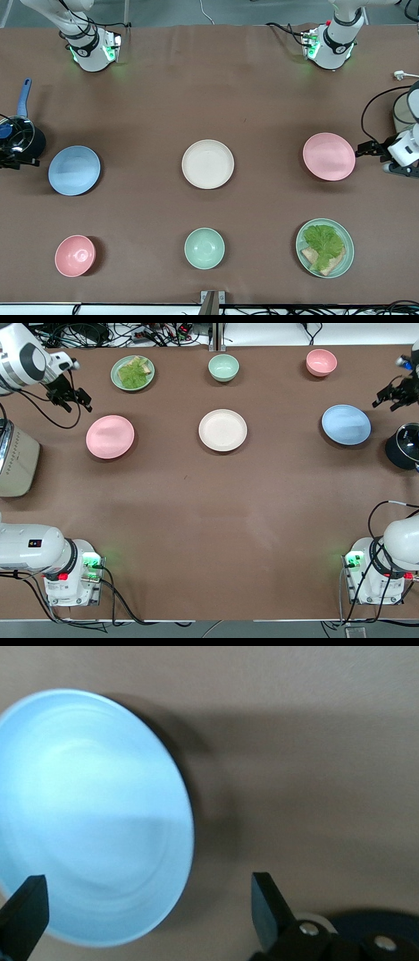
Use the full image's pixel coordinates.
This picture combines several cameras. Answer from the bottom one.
<question>The blue plate at <82, 815>, left or right of the fingertips, and how much?
A. left: 0.06 m
B. right: 0.06 m</question>
<answer>A</answer>
<question>Along the approach axis only, how far from the fingertips to the blue plate at <82, 815>?
A. 0.06 m
B. 0.13 m
C. 0.25 m
D. 0.03 m</question>
<answer>B</answer>
